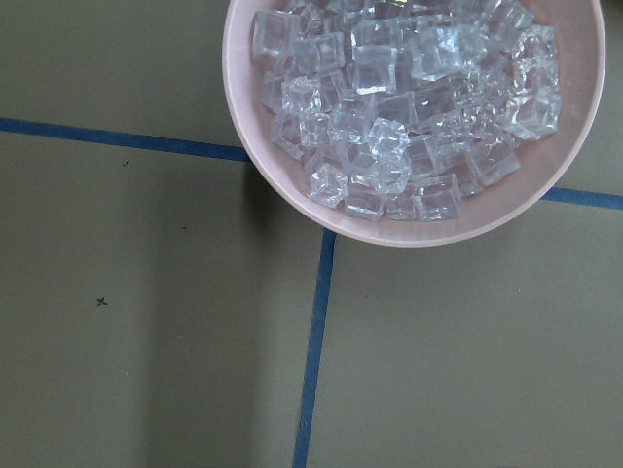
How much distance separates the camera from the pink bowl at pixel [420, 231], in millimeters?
About 266 millimeters from the camera.
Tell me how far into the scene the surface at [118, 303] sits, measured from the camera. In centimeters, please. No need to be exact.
Around 35 centimeters.
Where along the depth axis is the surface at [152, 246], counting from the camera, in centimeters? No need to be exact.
About 35 centimeters.
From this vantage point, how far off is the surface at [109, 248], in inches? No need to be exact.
That's 14 inches.
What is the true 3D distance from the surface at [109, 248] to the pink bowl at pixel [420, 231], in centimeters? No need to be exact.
Around 24 centimeters.
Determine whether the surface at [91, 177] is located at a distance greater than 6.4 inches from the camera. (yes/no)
Yes
